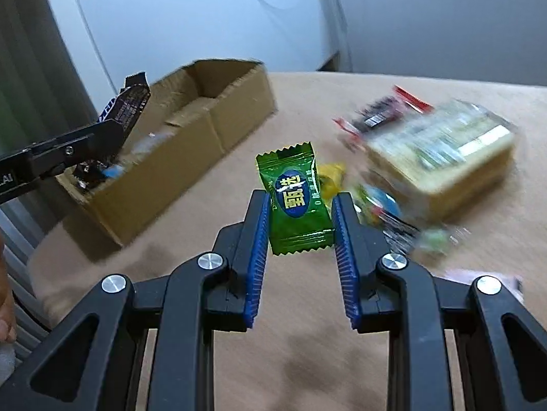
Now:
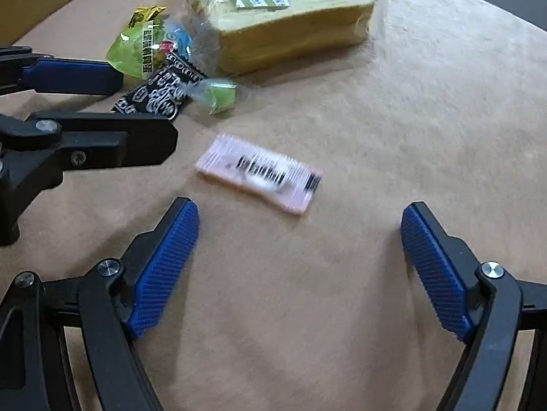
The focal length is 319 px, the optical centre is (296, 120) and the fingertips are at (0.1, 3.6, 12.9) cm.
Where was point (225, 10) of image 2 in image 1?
[419, 172]
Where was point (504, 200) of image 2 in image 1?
out of view
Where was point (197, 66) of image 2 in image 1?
[407, 221]
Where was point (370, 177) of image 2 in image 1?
[546, 270]
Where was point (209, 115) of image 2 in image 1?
[432, 258]
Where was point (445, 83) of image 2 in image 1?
out of view
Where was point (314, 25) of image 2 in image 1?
[484, 170]
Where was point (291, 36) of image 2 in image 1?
[470, 183]
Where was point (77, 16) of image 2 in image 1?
[237, 178]
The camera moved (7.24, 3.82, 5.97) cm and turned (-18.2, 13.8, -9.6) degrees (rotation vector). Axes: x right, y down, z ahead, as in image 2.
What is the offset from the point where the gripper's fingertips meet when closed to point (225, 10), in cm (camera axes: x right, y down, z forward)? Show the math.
Match in image 1: (419, 172)
Lens distortion: too large to triangulate
Depth by eye ≈ 16.6 cm
Right of the camera ≈ -3.9 cm
Down from the camera ≈ -6.1 cm
From the fingertips = (right, down, depth) - fingertips = (-3.9, -6.1, 16.6) - (0.1, 3.6, 12.9) = (-4.0, -9.7, 3.7) cm
Between the fingers? no
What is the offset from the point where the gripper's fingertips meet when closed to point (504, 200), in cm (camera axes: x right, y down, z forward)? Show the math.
Match in image 1: out of view, so can't triangulate
Depth by eye ≈ 12.7 cm
Right of the camera ≈ 10.2 cm
Down from the camera ≈ 3.9 cm
From the fingertips = (right, down, depth) - fingertips = (10.2, 3.9, 12.7) - (0.1, 3.6, 12.9) = (10.1, 0.3, -0.2) cm
Between the fingers? no
